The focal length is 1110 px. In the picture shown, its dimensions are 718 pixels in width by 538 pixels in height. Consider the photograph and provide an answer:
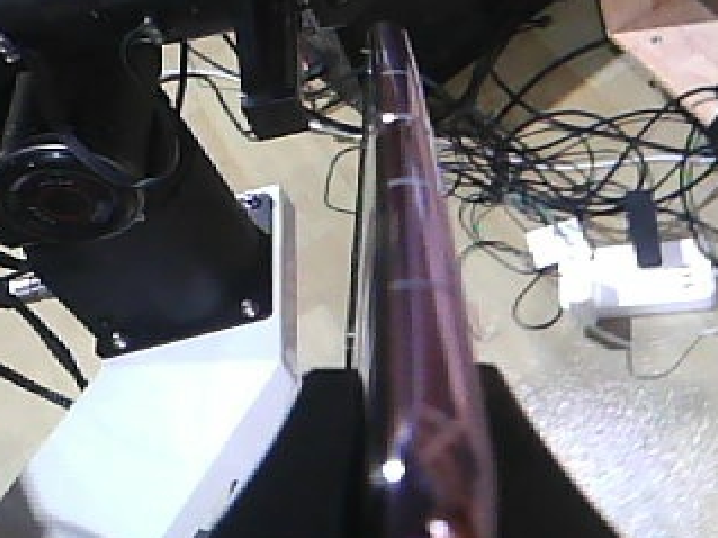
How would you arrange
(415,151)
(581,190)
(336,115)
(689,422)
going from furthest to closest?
(336,115) → (581,190) → (689,422) → (415,151)

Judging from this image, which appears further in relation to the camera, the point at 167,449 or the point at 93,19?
the point at 167,449

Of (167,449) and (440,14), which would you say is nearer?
(167,449)

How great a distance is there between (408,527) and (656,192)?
1.42 metres

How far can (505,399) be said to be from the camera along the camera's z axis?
0.11 metres

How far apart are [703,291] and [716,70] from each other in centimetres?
29.4

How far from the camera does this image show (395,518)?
89mm

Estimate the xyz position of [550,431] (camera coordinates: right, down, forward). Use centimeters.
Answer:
(22.7, 19.1, 132.4)

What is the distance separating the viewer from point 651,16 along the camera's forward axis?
148.9 cm

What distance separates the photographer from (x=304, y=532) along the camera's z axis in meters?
0.09

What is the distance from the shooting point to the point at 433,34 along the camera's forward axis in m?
1.60

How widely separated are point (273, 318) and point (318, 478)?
49.3 centimetres

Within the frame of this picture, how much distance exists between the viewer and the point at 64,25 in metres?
0.40

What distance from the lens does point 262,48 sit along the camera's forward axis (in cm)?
37.9

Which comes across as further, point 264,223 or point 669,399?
point 669,399

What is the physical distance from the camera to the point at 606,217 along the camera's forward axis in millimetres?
1453

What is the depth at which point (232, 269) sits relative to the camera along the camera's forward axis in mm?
566

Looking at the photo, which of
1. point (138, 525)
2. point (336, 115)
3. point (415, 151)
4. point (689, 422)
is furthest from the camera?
point (336, 115)

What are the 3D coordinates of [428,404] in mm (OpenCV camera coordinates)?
(6, 11, 95)

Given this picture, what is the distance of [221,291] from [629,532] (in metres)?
0.81

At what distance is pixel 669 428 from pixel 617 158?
40.5cm

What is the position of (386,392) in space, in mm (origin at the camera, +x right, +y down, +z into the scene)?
(2, 11, 97)

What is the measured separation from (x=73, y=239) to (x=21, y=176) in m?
0.05
